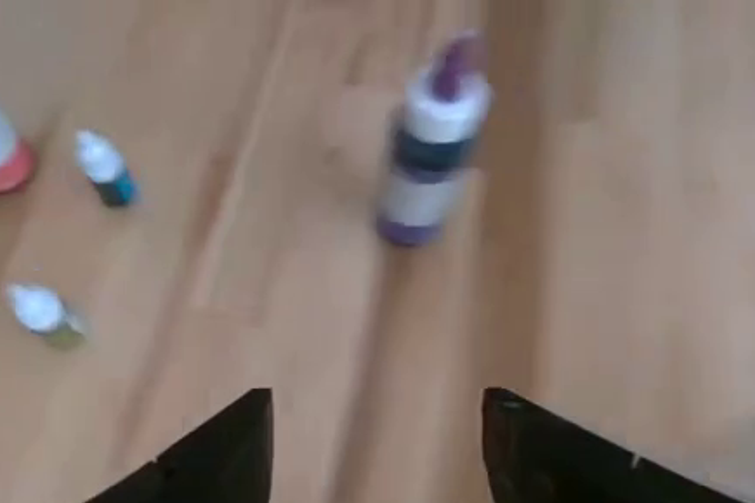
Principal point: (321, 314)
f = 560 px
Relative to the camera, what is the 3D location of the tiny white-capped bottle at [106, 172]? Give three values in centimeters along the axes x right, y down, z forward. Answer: (-10.6, -6.6, 26.5)
